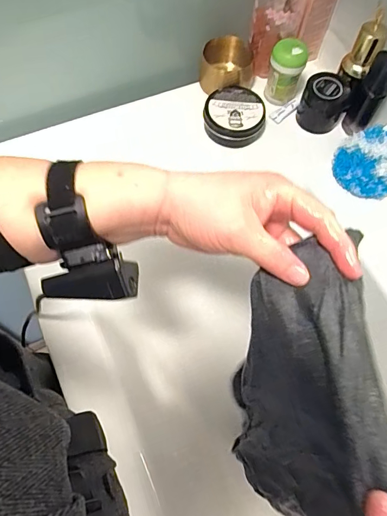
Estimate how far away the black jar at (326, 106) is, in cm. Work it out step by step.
Edges: (334, 73), (312, 133)
Actual size ≈ 8.9 cm
Apparent size = sqrt((334 - 312)^2 + (133 - 73)^2) = 64 px
Focal length ≈ 400 px
Distance = focal length * actual size / apparent size = 400 * 8.9 / 64 = 55.6 cm
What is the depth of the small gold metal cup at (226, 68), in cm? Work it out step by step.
Edges: (226, 35), (226, 86)
Actual size ≈ 7.3 cm
Apparent size = 86 - 35 = 51 px
Distance = focal length * actual size / apparent size = 400 * 7.3 / 51 = 57.3 cm
